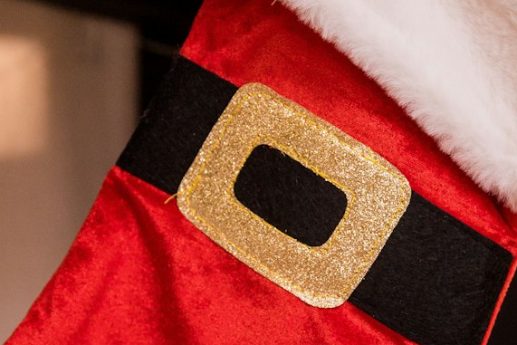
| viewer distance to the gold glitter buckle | 49cm. |
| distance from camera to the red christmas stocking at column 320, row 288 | 49cm. |
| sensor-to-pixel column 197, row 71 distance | 51cm. |
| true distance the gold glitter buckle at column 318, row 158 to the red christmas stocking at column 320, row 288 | 5cm. |
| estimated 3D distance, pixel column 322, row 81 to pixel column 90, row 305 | 13cm. |
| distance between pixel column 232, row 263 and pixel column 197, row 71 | 8cm. |
